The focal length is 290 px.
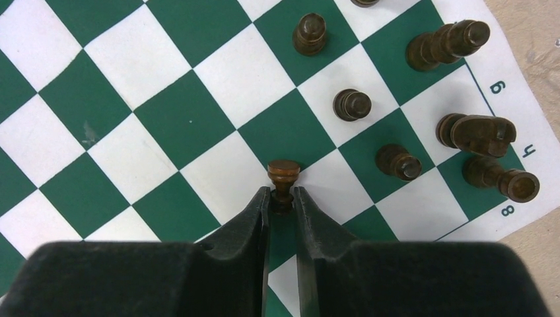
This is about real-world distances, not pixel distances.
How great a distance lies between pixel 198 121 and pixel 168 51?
3.7 centimetres

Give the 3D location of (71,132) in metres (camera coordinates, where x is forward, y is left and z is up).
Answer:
(0.149, 0.112, 0.016)

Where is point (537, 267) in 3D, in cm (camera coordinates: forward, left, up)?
(16.0, -14.2, -5.9)

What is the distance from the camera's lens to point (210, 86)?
14.3cm

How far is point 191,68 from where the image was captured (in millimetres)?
141

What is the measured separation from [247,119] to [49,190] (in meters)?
0.118

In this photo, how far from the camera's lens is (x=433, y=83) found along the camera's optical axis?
0.459 feet

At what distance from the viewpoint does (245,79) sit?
0.465 feet

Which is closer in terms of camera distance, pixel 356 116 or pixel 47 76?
pixel 356 116

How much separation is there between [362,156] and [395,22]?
0.216 ft

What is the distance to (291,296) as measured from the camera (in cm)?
16.4

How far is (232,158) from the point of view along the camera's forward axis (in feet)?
0.492

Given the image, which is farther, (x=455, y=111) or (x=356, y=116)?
(x=455, y=111)

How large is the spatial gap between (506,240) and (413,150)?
7.7 centimetres

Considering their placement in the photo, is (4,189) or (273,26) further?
(4,189)

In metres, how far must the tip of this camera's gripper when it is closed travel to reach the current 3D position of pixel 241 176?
0.023

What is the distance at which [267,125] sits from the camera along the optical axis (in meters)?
0.146

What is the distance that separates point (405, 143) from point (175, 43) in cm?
12.4

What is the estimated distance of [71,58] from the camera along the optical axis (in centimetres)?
14.1

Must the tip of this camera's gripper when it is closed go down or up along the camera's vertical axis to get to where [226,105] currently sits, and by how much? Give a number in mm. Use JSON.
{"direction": "up", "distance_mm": 44}

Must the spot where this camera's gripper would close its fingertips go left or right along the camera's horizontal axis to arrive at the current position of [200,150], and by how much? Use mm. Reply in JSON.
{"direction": "left", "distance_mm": 43}

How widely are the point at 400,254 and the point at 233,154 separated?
12.4 centimetres

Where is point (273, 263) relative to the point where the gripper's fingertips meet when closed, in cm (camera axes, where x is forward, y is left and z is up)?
(1.0, 0.5, -4.1)

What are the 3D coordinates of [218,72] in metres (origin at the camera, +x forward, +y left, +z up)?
(0.141, 0.033, 0.044)

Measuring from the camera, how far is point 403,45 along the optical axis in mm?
137
